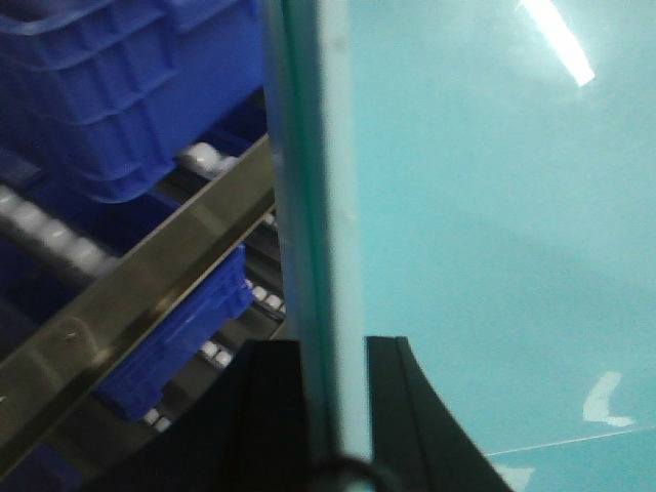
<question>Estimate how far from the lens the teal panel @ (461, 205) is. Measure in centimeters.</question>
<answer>~17.4 centimeters.</answer>
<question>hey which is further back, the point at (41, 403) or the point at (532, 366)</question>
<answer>The point at (41, 403).</answer>
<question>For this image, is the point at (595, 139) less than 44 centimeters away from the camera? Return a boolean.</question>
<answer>True</answer>
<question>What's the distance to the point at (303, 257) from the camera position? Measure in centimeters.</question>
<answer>~8.3 centimeters.</answer>
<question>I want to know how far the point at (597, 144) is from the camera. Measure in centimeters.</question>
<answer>~17.8 centimeters.</answer>
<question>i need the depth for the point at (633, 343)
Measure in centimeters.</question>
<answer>~19.5 centimeters.</answer>
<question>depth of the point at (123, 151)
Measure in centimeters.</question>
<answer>~42.6 centimeters.</answer>
